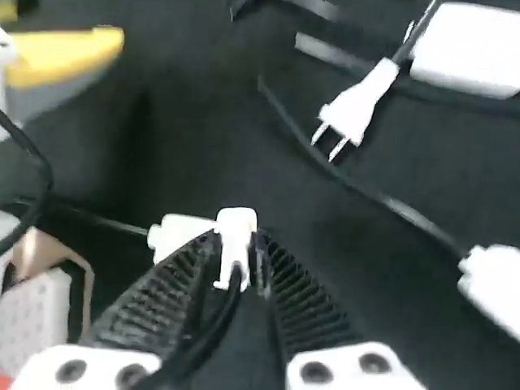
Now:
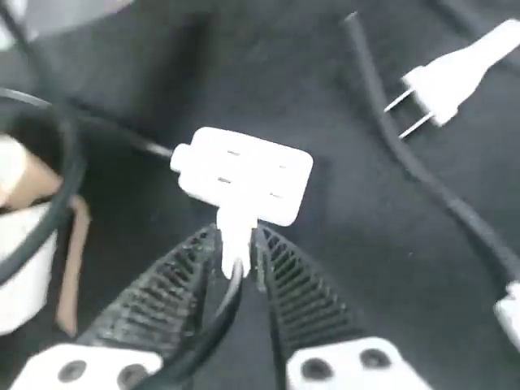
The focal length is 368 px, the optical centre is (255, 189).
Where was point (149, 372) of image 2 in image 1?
on the gripper
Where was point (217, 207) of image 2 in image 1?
hidden
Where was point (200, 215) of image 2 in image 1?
hidden
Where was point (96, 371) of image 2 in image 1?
on the gripper
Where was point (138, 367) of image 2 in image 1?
on the gripper
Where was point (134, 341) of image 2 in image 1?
on the gripper
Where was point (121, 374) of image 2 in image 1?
on the gripper
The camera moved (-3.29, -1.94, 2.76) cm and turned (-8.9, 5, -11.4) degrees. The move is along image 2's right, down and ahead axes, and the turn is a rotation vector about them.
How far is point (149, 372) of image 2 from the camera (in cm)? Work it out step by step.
Same point in image 1: it moves with the camera, so can't triangulate
Estimated depth: about 7.4 cm
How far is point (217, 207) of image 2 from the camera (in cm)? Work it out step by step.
Same point in image 1: hidden, so can't triangulate
Estimated depth: about 17.7 cm
